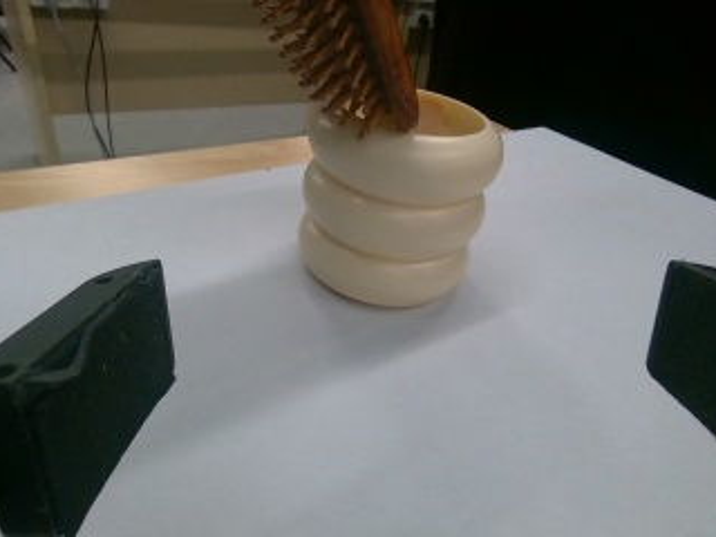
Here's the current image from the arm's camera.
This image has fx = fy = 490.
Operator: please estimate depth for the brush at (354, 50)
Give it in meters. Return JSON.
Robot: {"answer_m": 0.183}
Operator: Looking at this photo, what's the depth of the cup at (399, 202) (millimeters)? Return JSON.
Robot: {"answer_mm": 234}
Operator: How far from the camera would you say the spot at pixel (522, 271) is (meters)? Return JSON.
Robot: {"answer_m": 0.327}
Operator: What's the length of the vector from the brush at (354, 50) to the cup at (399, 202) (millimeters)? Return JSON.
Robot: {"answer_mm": 75}
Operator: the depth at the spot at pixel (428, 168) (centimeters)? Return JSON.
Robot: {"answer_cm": 22.3}
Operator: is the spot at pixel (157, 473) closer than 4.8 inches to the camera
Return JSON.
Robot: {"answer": false}
